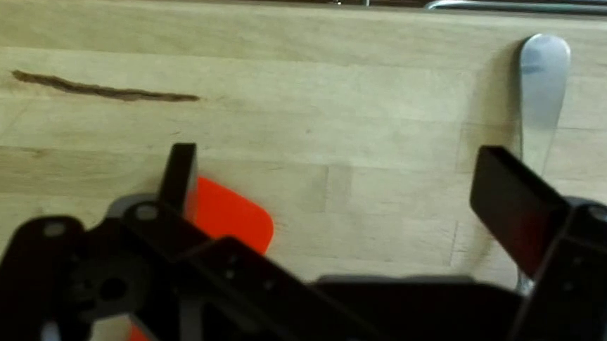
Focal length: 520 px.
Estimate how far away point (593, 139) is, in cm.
22.1
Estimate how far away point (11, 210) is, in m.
0.25
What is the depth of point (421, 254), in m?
0.24
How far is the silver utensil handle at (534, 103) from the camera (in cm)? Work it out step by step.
Real size: about 1.7 cm
Edge pixels: (520, 103), (562, 105)
Apparent size = sqrt((562 - 520)^2 + (105 - 103)^2) = 42 px
Depth = focal length * real size / apparent size = 520 * 1.7 / 42 = 21.0 cm
